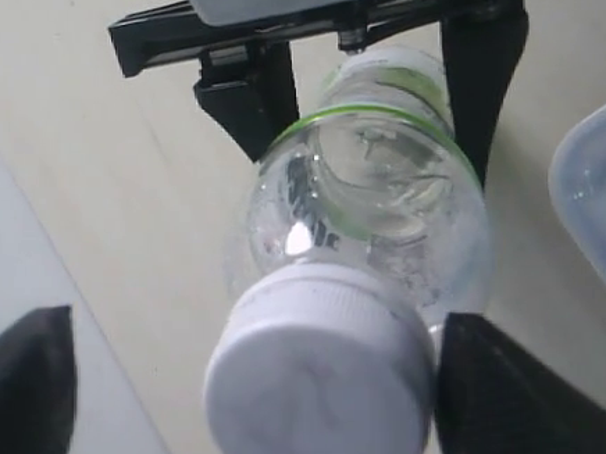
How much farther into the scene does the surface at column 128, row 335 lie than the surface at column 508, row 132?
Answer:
17.2 centimetres
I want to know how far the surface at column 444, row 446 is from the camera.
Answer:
12.0 centimetres
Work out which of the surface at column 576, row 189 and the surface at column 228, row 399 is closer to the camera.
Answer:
The surface at column 228, row 399
